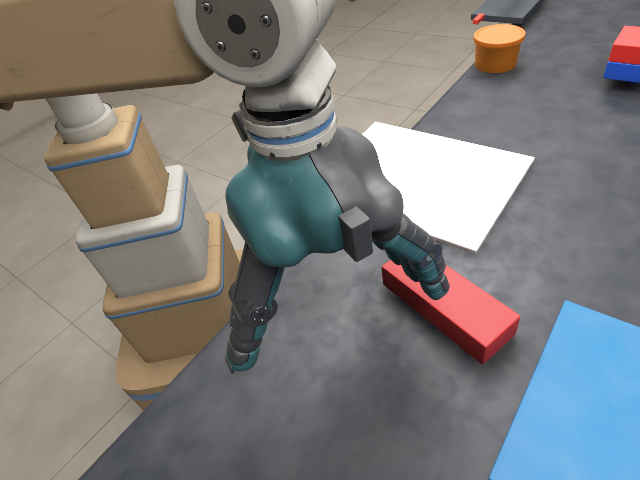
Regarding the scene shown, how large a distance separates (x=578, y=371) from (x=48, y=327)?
195.4 cm

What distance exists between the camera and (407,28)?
3.446 metres

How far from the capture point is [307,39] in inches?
8.55

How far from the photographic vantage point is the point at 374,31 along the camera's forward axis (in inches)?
137.98

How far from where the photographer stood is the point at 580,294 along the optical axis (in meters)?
0.498

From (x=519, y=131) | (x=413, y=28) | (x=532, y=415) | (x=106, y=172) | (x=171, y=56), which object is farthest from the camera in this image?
(x=413, y=28)

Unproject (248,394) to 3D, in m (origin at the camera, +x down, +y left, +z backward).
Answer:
(0.165, 0.076, -0.474)

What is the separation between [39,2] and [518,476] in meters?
0.485

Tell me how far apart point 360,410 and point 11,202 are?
2790mm

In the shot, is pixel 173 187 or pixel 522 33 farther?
pixel 173 187

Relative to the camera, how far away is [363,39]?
134.85 inches

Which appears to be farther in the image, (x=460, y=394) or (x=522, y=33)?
(x=522, y=33)

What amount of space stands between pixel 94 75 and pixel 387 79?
112.10 inches

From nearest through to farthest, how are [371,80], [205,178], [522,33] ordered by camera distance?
[522,33], [205,178], [371,80]

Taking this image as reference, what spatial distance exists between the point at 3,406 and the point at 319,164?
6.020 ft

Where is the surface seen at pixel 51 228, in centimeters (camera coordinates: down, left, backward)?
(-6.0, 139.1, -229.8)

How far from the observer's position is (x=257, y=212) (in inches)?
11.58

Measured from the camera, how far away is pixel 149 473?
0.431m

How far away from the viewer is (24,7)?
25.3 centimetres

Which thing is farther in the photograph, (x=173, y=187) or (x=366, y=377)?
(x=173, y=187)

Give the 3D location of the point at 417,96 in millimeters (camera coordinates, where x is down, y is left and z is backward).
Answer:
(-867, -589, -2682)

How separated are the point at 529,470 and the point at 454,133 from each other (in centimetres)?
53.7

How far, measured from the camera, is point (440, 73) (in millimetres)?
2843
